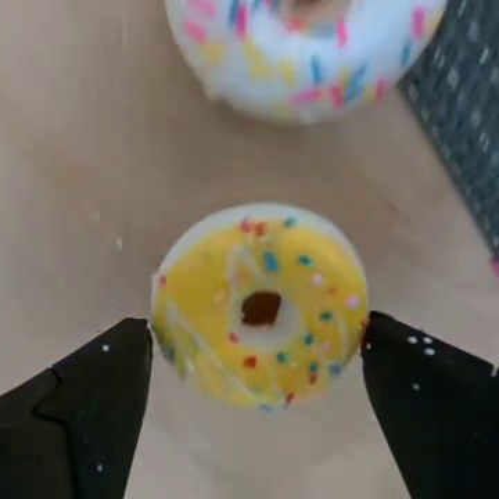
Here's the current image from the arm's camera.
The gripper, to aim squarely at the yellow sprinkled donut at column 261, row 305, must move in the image up.
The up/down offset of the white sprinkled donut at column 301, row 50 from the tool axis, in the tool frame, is 61 millimeters up.
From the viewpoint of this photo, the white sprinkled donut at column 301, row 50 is 74 millimeters away.
